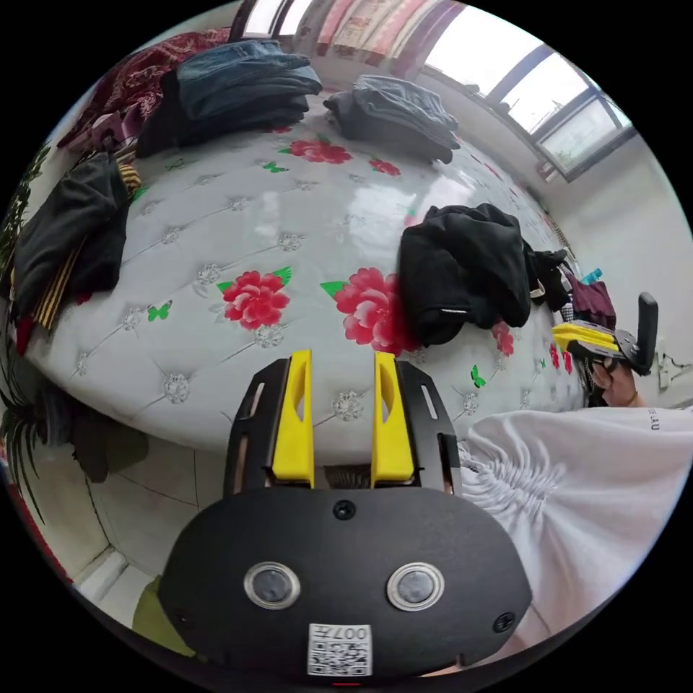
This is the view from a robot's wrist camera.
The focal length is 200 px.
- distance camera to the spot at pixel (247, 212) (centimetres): 23.2
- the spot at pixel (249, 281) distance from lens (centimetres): 21.2
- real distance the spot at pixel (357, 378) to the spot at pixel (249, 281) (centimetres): 16.8
